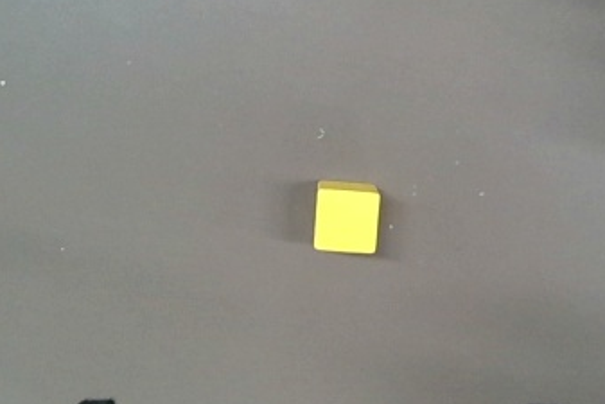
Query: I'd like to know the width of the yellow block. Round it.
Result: around 5 cm
